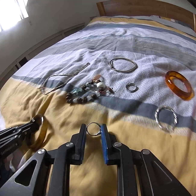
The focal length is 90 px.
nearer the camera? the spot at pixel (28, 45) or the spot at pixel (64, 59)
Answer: spot at pixel (64, 59)
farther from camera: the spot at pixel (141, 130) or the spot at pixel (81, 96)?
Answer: spot at pixel (81, 96)
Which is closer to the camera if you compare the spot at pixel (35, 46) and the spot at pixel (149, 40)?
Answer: spot at pixel (149, 40)
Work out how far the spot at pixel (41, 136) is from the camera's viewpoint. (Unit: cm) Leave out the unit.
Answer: 12.8
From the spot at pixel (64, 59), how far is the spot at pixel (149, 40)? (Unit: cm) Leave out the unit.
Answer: 38.0
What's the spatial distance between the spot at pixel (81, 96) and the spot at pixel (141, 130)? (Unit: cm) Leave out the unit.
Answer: 11.7
